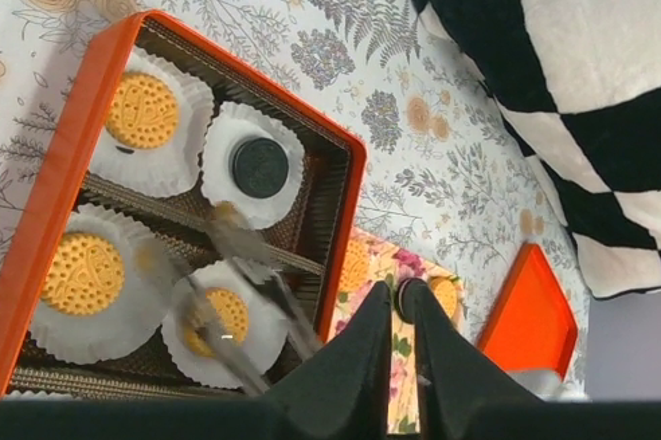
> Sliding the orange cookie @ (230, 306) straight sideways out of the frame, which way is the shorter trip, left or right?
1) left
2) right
1
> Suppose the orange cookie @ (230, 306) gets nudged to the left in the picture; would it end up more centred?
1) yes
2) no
2
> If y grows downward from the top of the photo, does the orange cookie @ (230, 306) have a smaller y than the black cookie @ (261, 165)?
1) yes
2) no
2
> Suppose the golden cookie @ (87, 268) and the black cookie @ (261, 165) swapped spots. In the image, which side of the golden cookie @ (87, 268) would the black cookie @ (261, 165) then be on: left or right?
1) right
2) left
2
